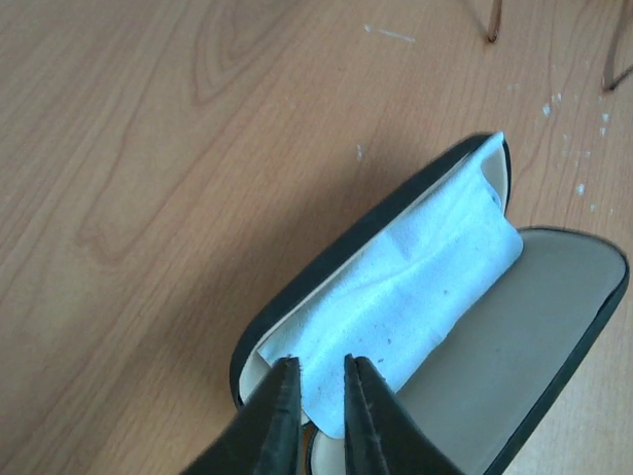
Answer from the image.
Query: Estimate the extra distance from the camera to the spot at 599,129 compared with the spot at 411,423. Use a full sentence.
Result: Behind the spot at 411,423, at a greater camera distance, sits the spot at 599,129, by 0.193 metres.
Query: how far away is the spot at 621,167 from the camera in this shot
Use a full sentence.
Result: The spot at 621,167 sits 0.249 metres from the camera.
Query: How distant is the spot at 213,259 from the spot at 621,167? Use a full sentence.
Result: Between the spot at 621,167 and the spot at 213,259, the distance is 0.253 metres.
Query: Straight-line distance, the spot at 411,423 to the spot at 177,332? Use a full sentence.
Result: The segment joining the spot at 411,423 and the spot at 177,332 has a length of 0.130 metres.
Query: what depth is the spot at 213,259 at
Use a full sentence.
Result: The image puts the spot at 213,259 at a depth of 0.183 metres.
